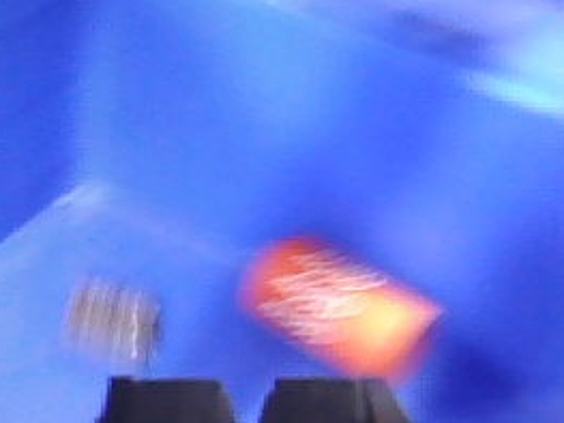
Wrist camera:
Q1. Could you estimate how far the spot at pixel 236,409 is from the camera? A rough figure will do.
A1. 50 cm

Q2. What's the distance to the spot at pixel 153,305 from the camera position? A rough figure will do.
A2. 53 cm

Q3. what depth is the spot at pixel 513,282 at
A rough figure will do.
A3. 52 cm

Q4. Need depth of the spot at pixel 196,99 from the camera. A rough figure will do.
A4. 55 cm

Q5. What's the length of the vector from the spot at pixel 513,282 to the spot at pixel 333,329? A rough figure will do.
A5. 9 cm

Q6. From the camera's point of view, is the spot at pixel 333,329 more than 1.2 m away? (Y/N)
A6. N

